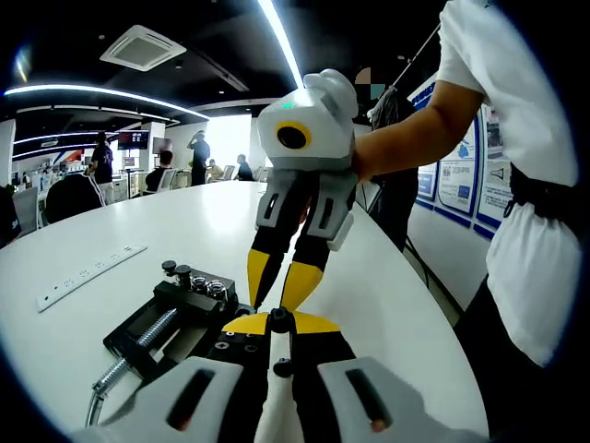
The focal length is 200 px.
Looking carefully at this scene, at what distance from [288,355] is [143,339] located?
13.9cm

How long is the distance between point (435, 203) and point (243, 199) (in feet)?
6.729

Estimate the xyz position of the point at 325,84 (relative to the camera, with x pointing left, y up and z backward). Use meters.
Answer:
(-0.030, 0.108, -0.120)

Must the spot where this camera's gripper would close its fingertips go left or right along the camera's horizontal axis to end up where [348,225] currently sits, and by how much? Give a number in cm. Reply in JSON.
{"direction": "right", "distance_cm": 4.5}

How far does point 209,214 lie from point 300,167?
21.12 inches

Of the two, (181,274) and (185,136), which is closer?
(181,274)

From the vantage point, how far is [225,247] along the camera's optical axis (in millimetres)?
395

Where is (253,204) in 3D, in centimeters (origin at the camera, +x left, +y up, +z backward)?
(14.7, 8.5, -83.6)

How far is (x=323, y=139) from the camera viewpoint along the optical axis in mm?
130

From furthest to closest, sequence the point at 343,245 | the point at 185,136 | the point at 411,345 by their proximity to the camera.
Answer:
1. the point at 185,136
2. the point at 343,245
3. the point at 411,345

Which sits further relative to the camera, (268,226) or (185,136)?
(185,136)

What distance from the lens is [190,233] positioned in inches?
17.55

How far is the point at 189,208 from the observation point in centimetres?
69.1

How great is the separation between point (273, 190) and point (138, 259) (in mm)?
311

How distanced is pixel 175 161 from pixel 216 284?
21.194ft

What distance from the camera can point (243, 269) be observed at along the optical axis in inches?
12.73

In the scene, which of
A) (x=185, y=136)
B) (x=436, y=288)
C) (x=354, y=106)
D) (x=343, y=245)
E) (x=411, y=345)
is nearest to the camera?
(x=354, y=106)

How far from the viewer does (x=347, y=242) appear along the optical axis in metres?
0.485

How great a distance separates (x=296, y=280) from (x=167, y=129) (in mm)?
7179

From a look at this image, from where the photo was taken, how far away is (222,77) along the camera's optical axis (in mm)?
2883

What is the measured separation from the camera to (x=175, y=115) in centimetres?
462.1

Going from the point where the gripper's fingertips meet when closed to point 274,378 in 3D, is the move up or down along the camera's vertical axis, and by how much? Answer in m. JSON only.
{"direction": "down", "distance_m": 0.081}

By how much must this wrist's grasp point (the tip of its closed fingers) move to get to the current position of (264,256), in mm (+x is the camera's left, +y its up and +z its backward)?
(23, 32, -41)

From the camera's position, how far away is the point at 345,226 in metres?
0.148

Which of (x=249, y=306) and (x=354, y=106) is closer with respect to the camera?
(x=354, y=106)

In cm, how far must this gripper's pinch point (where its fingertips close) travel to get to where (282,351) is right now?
8.9

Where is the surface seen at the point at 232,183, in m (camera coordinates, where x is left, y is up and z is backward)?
(0.489, 0.362, -1.658)
